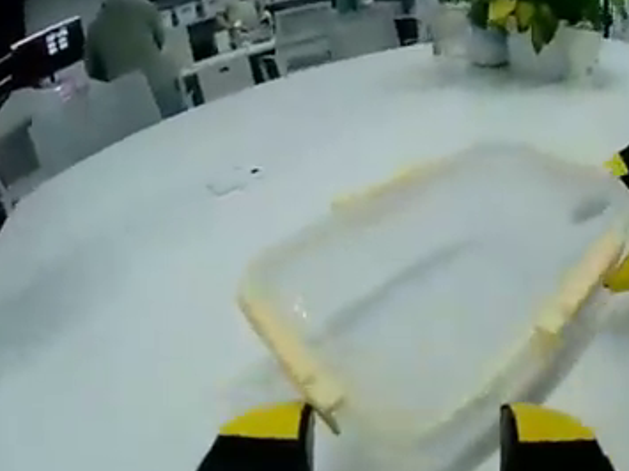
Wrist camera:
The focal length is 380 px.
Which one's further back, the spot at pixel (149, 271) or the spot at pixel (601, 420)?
The spot at pixel (149, 271)
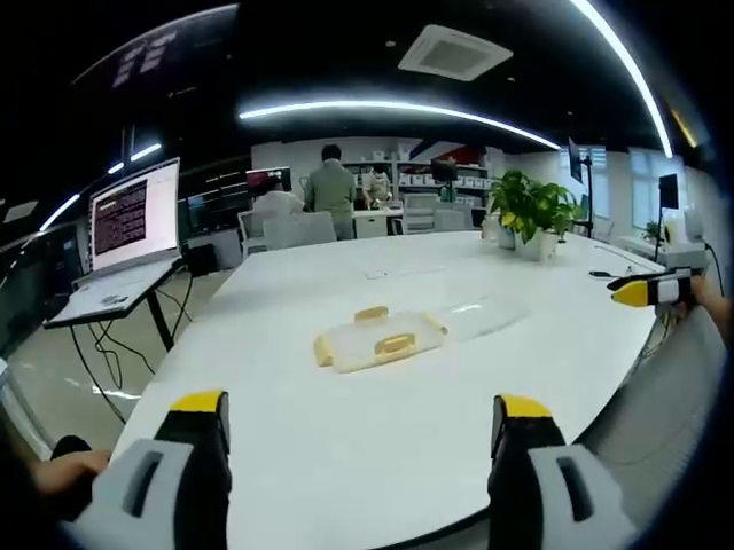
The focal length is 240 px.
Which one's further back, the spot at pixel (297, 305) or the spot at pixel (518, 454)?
The spot at pixel (297, 305)
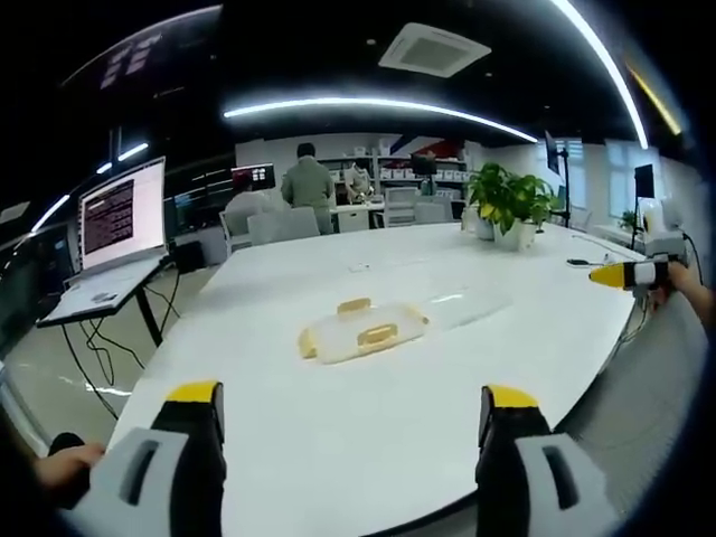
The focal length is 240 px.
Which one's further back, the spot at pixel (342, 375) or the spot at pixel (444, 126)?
The spot at pixel (444, 126)
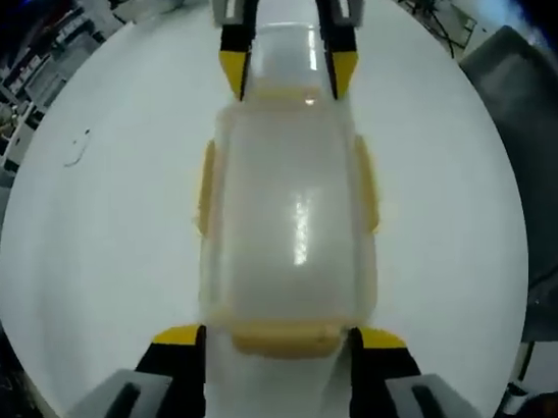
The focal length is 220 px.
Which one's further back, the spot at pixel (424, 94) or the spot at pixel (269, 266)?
The spot at pixel (424, 94)
